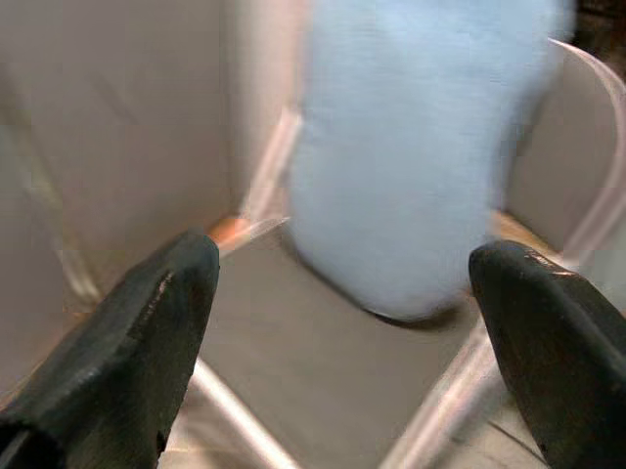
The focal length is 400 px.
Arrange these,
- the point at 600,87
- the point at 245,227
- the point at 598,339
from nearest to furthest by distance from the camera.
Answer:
1. the point at 598,339
2. the point at 600,87
3. the point at 245,227

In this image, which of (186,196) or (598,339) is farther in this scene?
(186,196)

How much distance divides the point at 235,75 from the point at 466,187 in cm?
61.3

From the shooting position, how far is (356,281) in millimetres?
502

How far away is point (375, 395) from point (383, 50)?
36.7 cm

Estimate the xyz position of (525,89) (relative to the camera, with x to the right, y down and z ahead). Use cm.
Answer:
(20.5, -13.2, 37.3)

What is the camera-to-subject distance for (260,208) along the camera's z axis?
66.3cm

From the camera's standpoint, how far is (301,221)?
0.550 m

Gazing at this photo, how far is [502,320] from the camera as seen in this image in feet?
0.287

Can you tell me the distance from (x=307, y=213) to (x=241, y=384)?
231 millimetres

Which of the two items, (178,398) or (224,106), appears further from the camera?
(224,106)

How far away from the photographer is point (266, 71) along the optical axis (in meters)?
0.805

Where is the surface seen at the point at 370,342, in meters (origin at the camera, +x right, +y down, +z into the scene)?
(0.070, 0.136, 0.467)

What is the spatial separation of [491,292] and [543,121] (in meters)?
0.385

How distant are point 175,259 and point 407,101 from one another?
37.9 centimetres

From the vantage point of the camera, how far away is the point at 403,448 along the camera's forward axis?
1.274 feet

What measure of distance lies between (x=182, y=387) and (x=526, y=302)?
7.2 cm

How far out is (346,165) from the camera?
47.4 cm

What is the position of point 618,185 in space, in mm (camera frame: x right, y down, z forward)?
(289, -40, 367)

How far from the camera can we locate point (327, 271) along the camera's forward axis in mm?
534

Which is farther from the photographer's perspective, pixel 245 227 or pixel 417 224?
pixel 245 227

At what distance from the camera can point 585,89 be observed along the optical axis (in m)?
0.378

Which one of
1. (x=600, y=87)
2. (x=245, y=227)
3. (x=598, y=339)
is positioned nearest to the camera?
(x=598, y=339)
